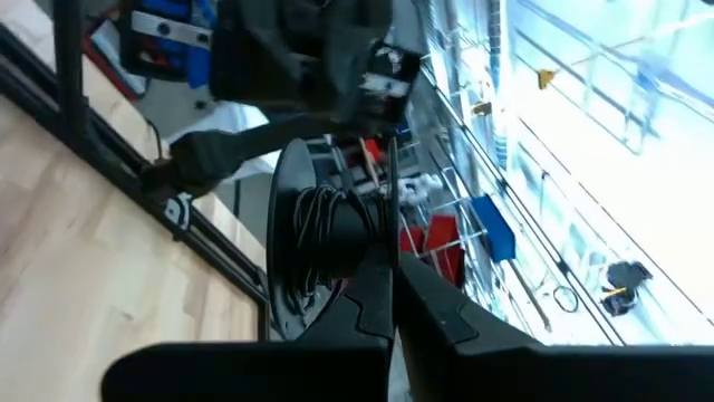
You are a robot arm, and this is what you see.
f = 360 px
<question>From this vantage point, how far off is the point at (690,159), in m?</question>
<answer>Looking through the camera, the point at (690,159) is about 2.57 metres away.</answer>
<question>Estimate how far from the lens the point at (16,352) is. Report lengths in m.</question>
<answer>The point at (16,352) appears at a camera distance of 0.33 metres.</answer>
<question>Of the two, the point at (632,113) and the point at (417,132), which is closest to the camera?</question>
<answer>Between the point at (632,113) and the point at (417,132), the lens is nearest to the point at (632,113).</answer>
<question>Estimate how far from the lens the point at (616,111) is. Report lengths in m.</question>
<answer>The point at (616,111) lies at roughly 3.07 metres from the camera.</answer>
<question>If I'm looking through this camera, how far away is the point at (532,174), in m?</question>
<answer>In this image, the depth of the point at (532,174) is roughly 4.68 metres.</answer>
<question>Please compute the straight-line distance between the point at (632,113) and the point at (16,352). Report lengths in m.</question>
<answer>As the crow flies, the point at (632,113) to the point at (16,352) is 3.70 metres.</answer>
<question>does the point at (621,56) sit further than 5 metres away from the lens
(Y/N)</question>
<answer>N</answer>
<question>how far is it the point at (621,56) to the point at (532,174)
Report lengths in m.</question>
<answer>Taking depth into account, the point at (621,56) and the point at (532,174) are 2.07 metres apart.</answer>
